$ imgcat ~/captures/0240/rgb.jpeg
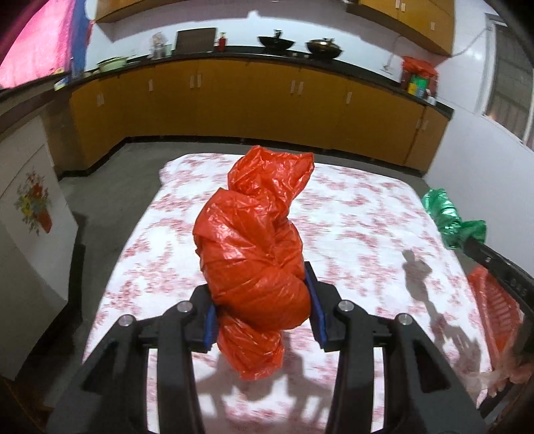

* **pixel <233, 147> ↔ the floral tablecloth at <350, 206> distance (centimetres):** 141
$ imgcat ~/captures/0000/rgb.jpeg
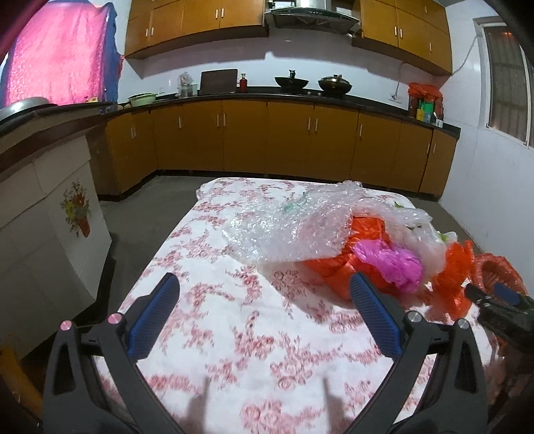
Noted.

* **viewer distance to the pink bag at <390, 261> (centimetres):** 18
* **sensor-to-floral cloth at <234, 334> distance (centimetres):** 19
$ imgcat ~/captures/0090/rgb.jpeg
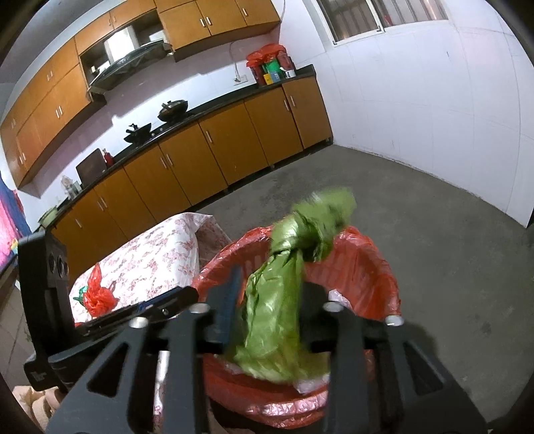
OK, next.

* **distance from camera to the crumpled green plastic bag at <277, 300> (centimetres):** 8
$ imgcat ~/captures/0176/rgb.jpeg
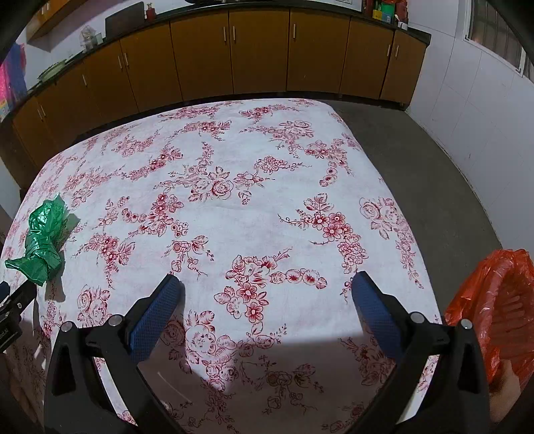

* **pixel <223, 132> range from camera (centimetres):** 20
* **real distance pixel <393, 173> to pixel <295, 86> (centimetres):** 92
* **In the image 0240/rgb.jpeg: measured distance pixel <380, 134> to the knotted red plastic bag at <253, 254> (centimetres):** 185
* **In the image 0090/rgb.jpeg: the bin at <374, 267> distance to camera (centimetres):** 22
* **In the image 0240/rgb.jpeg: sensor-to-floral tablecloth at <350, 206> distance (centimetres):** 33
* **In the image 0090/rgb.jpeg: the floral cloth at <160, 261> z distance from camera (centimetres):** 39
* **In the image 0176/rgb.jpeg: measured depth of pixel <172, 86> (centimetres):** 111
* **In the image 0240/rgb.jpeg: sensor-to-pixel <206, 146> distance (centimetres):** 154
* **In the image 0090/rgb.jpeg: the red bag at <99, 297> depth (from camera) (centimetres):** 30
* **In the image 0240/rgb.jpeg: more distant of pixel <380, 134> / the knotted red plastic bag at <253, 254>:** pixel <380, 134>
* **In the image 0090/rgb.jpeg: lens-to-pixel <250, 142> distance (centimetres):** 171
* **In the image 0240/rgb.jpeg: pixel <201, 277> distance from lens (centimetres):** 21
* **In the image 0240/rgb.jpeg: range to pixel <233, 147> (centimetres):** 156
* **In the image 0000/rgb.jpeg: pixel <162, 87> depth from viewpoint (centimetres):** 186
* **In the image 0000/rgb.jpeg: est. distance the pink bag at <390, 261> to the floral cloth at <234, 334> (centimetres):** 18
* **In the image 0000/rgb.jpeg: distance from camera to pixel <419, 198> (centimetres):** 167
